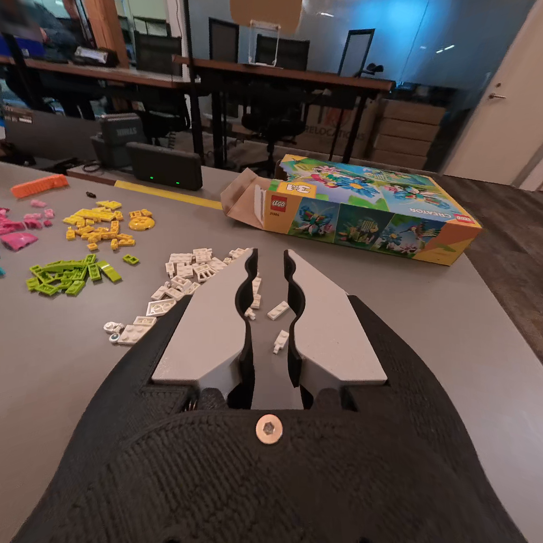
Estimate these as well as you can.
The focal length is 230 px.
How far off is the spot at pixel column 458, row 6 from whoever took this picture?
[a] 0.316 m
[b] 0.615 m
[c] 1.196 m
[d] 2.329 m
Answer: [d] 2.329 m
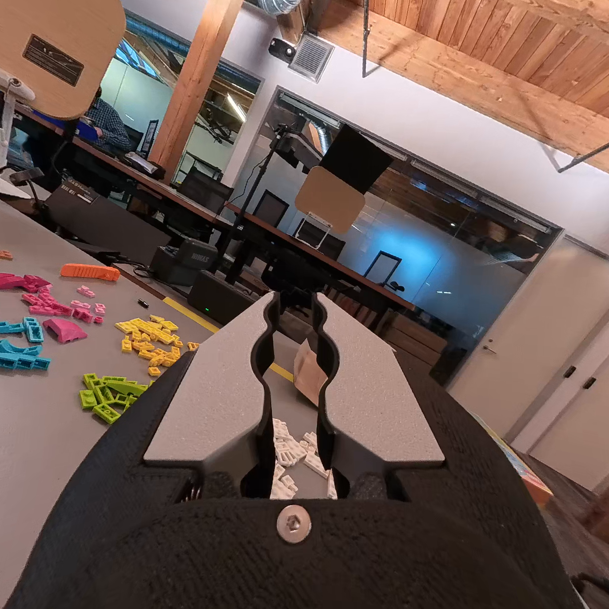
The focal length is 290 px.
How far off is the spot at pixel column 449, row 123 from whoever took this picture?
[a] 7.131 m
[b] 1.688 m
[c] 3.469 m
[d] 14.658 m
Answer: [c] 3.469 m
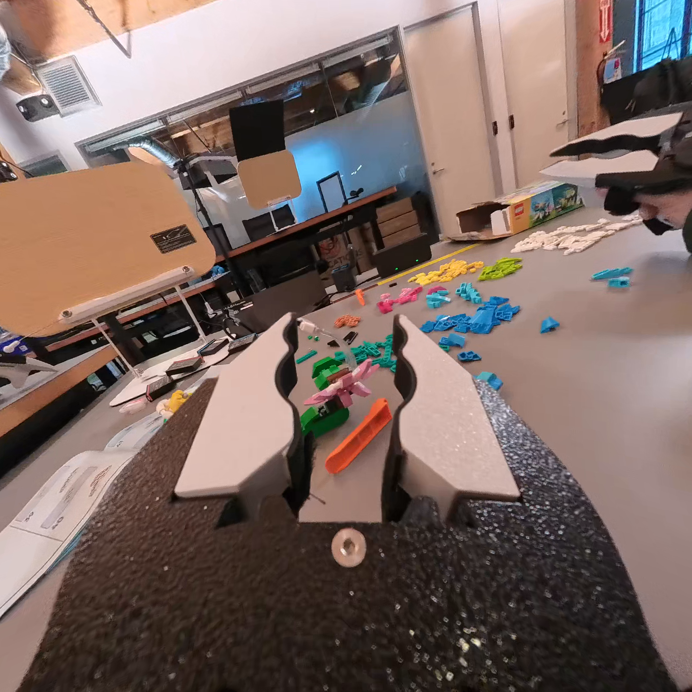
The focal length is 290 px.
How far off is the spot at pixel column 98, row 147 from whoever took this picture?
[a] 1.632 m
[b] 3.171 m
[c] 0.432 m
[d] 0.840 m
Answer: [b] 3.171 m
